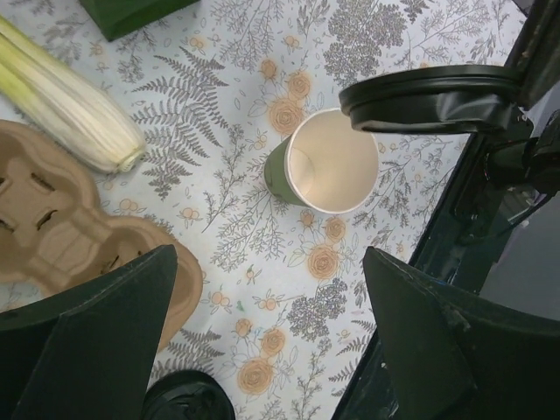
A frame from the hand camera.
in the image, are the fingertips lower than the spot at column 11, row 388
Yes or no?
No.
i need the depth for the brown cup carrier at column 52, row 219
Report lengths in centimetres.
28.3
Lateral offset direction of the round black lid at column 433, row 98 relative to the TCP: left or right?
right
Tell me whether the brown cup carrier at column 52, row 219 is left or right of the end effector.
left
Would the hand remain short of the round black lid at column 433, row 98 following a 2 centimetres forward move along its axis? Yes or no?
Yes.
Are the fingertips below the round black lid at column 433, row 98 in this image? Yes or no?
Yes.
